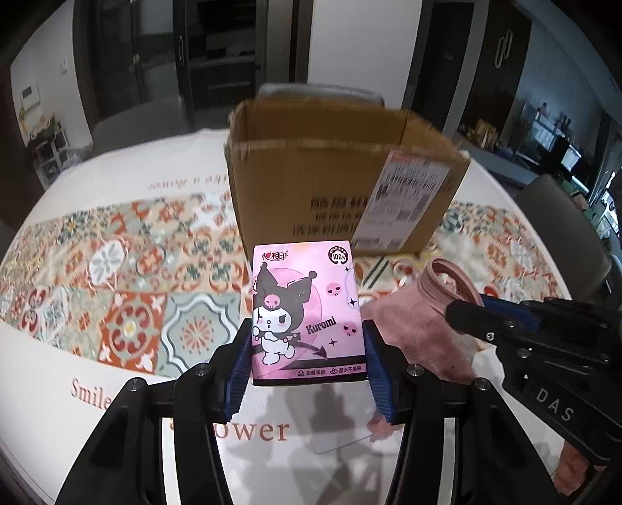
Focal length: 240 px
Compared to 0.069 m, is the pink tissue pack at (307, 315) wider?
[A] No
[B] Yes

A

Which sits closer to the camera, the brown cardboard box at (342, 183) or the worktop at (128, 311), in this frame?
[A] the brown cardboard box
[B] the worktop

A

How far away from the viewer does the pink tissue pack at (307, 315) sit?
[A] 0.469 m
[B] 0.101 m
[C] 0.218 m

B

